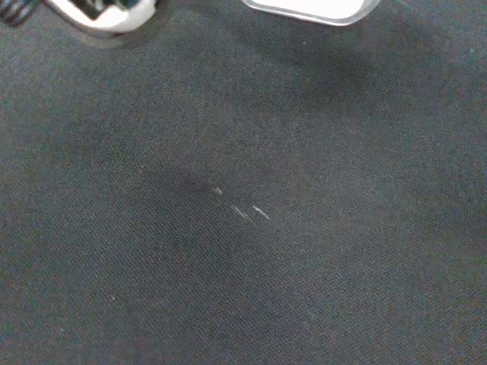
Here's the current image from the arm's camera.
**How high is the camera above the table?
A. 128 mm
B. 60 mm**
A. 128 mm

